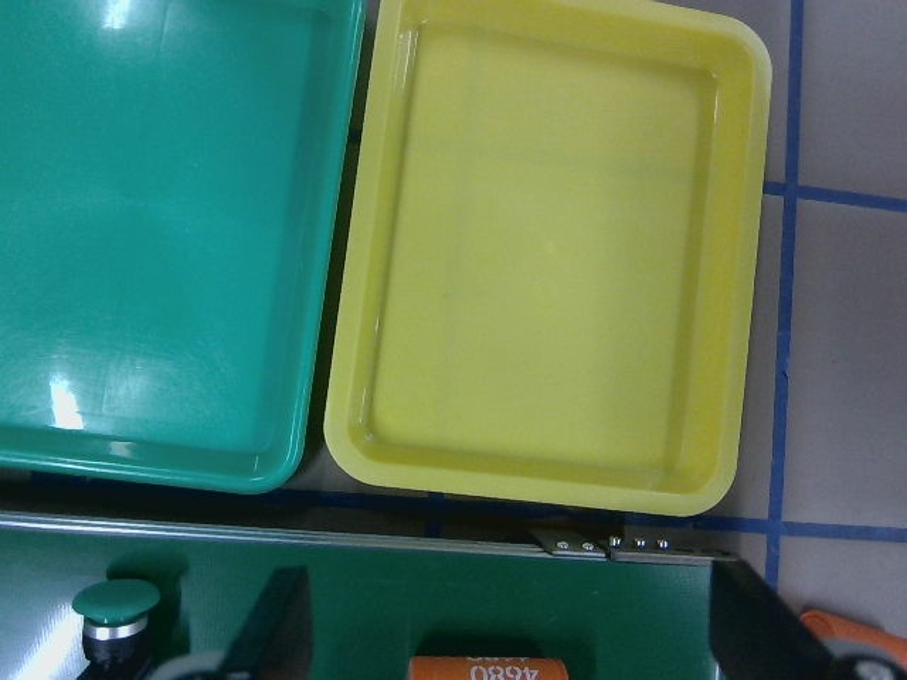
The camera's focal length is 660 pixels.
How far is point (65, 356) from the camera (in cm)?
40.4
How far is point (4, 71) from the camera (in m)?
0.408
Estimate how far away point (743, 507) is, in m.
0.452
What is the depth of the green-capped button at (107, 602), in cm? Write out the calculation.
Physical size ≈ 4.0 cm
Edges: (72, 602), (156, 602)
Size in pixels = 156 − 72 = 84 px
Distance = focal length × physical size / size in pixels = 660 × 4.0 / 84 = 31.4 cm
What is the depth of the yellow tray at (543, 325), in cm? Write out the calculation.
Physical size ≈ 26.0 cm
Edges: (352, 227), (753, 267)
Size in pixels = √((753 − 352)² + (267 − 227)²) = 403 px
Distance = focal length × physical size / size in pixels = 660 × 26.0 / 403 = 42.6 cm
